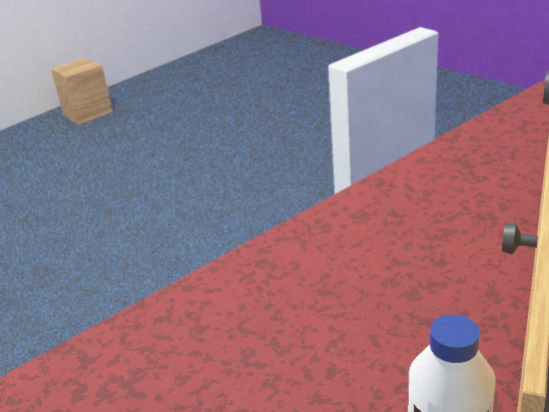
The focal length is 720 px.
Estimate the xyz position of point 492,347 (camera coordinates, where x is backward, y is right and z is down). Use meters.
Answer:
(-0.612, 0.185, 0.120)

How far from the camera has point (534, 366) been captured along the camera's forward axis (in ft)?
1.330

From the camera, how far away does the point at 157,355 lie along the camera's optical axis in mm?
641

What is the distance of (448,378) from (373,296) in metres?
0.238

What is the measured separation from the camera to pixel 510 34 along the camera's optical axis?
2.762 metres

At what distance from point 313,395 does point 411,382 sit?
137 millimetres

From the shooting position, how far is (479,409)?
0.451 metres

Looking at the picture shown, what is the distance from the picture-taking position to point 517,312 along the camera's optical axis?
2.120 ft

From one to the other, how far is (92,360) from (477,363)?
0.348 metres

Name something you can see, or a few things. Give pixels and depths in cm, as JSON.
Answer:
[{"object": "bottle", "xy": [451, 388], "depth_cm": 44.6}]

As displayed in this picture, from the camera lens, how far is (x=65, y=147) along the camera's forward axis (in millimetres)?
2711

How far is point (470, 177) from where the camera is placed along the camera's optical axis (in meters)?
0.848

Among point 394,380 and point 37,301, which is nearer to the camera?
point 394,380

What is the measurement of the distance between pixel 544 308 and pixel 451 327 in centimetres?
5.8

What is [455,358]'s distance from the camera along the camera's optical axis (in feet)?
1.446

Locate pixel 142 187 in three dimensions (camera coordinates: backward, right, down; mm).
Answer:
(-2409, -436, -60)
